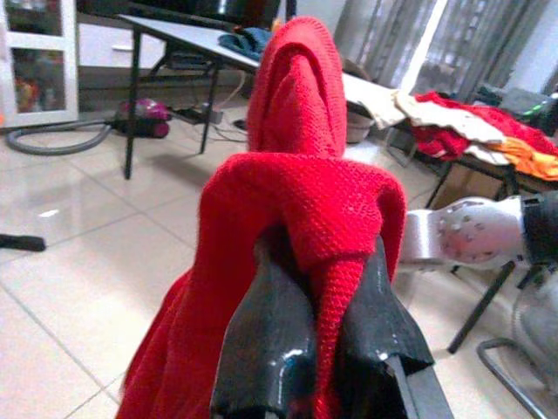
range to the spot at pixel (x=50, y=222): 118.0 cm
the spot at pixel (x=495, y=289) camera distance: 112.2 cm
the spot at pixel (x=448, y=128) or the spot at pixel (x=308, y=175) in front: the spot at pixel (x=308, y=175)
